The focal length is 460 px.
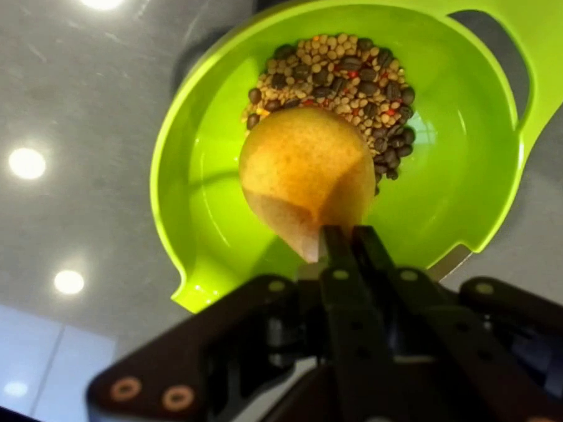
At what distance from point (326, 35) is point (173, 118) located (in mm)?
104

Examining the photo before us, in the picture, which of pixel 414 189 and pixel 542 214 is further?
pixel 542 214

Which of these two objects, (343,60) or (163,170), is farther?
(343,60)

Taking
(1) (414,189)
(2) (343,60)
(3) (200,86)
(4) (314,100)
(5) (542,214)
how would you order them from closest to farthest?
(3) (200,86) < (2) (343,60) < (4) (314,100) < (1) (414,189) < (5) (542,214)

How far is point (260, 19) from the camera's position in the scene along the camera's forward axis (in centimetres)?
18.3

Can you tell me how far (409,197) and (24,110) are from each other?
9.88 inches

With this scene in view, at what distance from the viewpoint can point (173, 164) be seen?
23.6 centimetres

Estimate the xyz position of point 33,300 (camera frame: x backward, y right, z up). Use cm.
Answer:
(-35.5, -19.5, -7.1)

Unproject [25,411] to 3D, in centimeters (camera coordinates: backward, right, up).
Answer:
(-42.5, -24.1, -18.9)

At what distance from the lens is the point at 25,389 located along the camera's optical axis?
1.344ft

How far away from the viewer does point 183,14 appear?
258mm

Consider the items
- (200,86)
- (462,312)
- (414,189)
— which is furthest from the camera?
(414,189)

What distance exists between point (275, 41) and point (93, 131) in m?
0.13

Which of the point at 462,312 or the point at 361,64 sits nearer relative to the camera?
the point at 462,312

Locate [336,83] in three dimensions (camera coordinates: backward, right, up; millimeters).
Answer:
(-268, 32, 74)

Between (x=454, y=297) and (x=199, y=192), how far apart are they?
0.622 ft

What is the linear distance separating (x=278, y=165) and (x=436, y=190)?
144mm

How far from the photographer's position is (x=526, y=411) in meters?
0.07

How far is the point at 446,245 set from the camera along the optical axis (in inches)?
11.01

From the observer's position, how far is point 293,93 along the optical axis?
273mm

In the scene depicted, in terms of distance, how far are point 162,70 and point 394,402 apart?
24.6 cm

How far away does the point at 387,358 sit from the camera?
0.291ft

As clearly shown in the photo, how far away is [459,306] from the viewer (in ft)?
0.36
